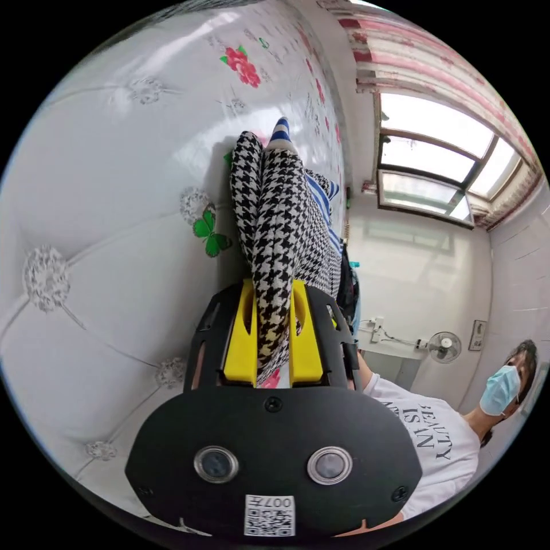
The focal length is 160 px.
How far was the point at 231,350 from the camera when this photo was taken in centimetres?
7.0

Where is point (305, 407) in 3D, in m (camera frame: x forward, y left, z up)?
(0.045, -0.009, -0.044)

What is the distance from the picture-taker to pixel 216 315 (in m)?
0.09

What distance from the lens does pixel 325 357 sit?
0.222 feet

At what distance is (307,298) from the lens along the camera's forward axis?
0.10 meters

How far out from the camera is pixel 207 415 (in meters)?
0.04

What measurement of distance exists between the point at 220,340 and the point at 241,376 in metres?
0.02

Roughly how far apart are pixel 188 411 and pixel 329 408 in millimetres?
50

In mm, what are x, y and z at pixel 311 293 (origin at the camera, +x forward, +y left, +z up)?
(105, -21, -9)

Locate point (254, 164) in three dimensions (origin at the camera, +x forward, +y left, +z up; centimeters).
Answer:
(8.7, 1.6, 7.4)

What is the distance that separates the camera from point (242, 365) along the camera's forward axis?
0.06 m

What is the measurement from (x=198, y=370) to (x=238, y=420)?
31mm

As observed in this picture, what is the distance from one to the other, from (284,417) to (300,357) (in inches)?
1.15

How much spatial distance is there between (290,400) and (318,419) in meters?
0.01

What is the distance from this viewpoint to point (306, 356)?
0.224ft

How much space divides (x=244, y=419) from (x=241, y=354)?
3.1 cm

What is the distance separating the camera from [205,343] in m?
0.07

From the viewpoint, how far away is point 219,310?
8.8 centimetres
